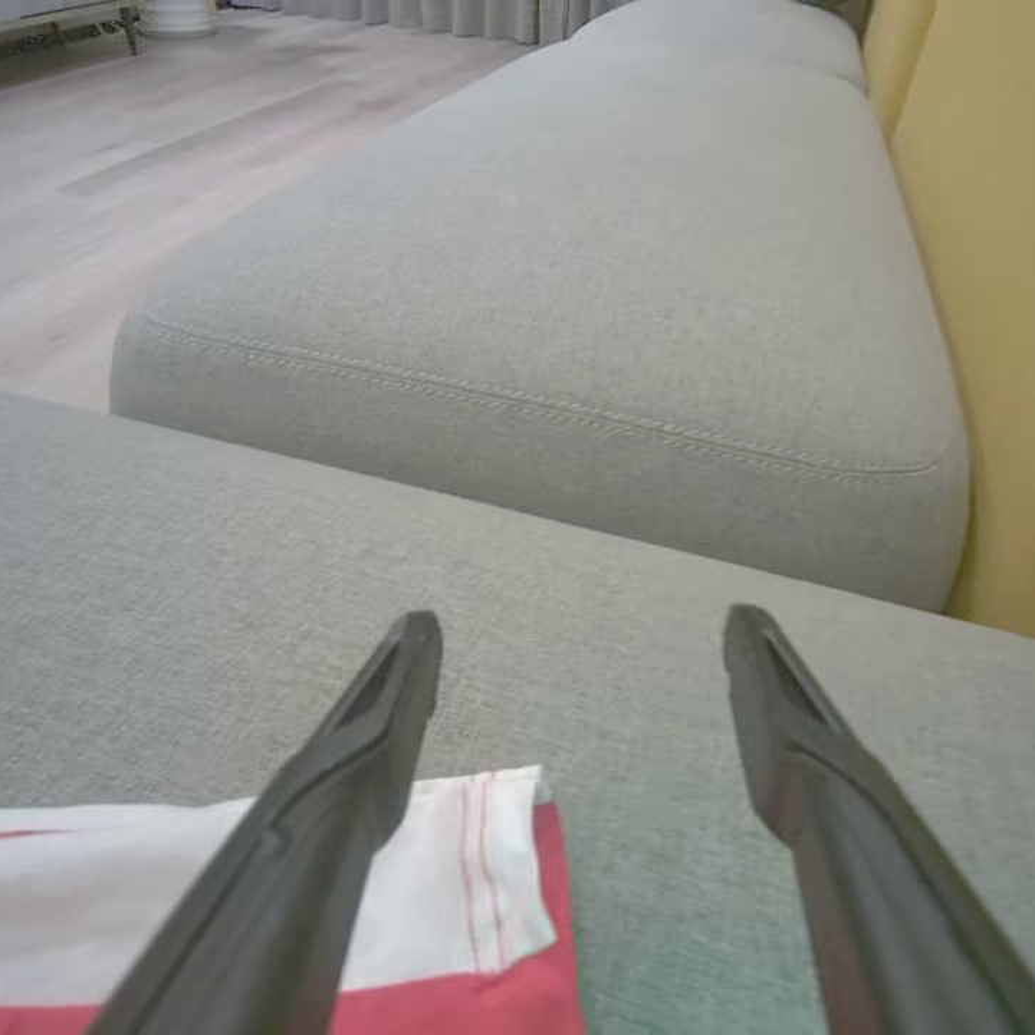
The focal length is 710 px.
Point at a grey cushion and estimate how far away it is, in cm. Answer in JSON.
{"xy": [575, 318], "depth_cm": 42.2}
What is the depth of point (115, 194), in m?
1.452
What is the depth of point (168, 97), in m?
2.008
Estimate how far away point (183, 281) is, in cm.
44.7
